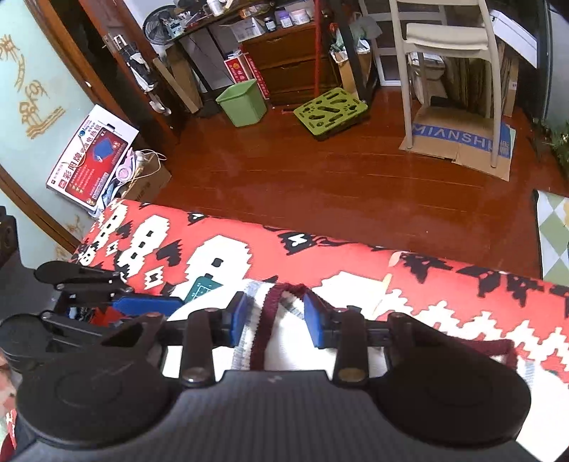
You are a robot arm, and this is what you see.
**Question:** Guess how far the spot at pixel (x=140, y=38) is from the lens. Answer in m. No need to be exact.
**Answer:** 1.54 meters

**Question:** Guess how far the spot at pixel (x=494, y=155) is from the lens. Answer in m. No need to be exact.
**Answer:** 0.67 meters

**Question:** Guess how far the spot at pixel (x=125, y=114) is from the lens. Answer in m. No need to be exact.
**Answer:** 1.40 meters

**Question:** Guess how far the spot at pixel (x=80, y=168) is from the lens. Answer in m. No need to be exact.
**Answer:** 1.06 meters

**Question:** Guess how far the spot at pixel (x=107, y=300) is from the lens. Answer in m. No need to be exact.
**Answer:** 0.19 meters

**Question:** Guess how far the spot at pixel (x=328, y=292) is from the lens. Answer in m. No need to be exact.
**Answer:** 0.19 meters

